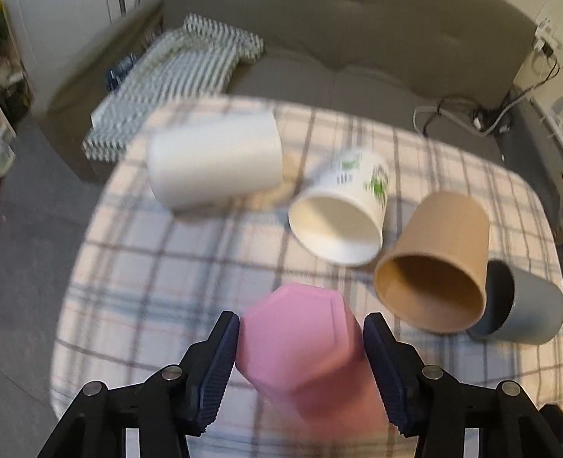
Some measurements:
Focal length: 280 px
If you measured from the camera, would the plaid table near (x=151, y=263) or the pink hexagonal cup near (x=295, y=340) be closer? The pink hexagonal cup.
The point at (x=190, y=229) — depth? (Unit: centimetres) 22.8 cm.
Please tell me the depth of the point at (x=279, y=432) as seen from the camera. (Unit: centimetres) 16.0 cm.
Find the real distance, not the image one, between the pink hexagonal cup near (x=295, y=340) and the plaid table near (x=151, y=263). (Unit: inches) 6.1 in.
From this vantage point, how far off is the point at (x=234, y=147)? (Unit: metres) 0.194 m.
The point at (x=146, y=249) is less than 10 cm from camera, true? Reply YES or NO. NO.
